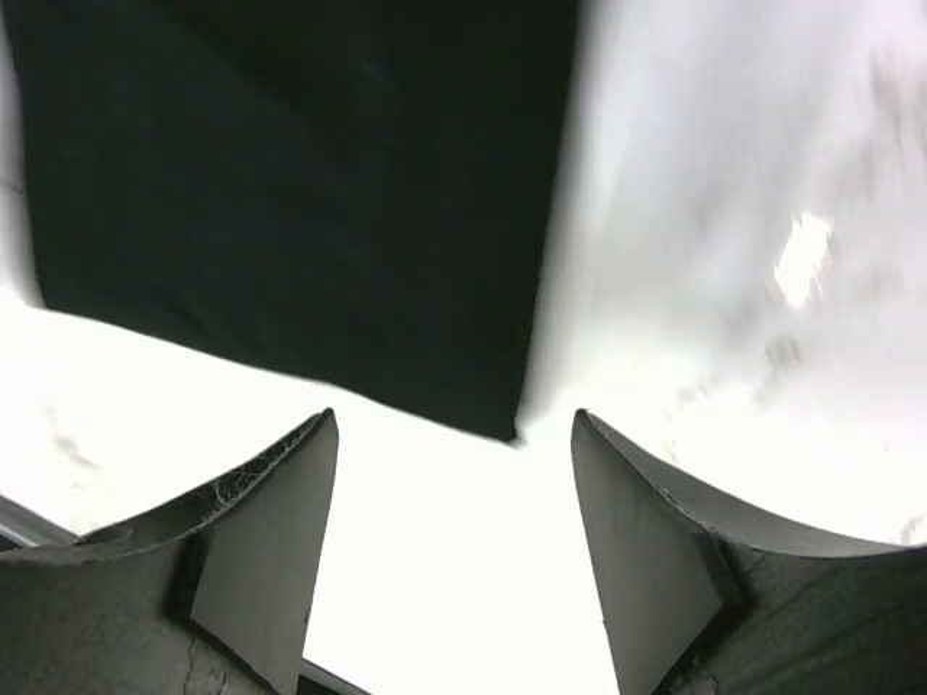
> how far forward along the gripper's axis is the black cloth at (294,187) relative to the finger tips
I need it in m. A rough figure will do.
The black cloth at (294,187) is 0.09 metres ahead.
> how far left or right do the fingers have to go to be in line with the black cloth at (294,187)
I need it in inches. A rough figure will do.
Roughly 2 inches left.
